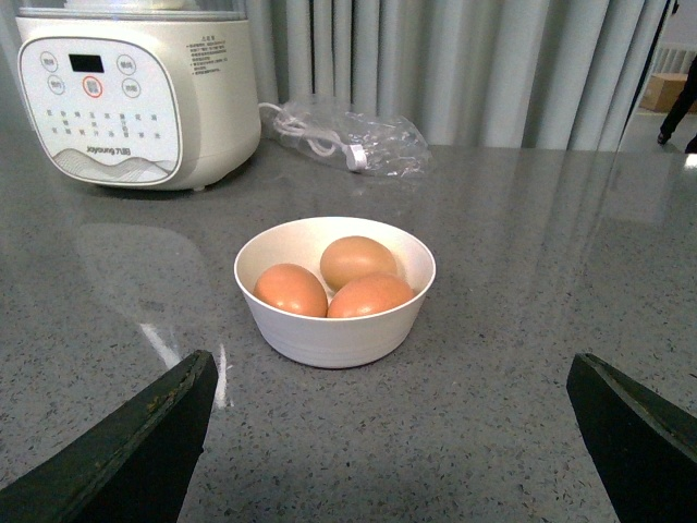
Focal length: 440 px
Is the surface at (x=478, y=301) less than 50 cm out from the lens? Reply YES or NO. YES
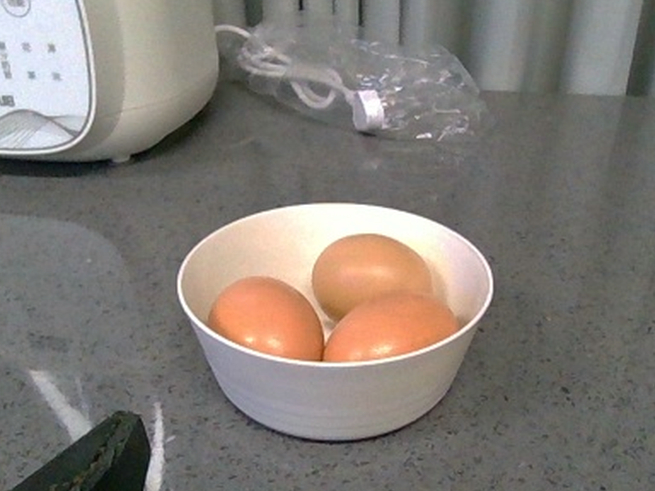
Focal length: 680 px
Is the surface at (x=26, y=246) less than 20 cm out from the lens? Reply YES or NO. NO
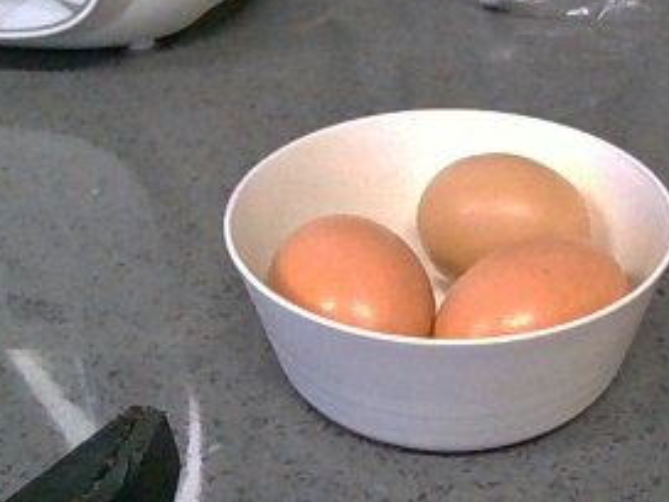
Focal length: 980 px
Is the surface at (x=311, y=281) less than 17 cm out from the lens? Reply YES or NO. NO
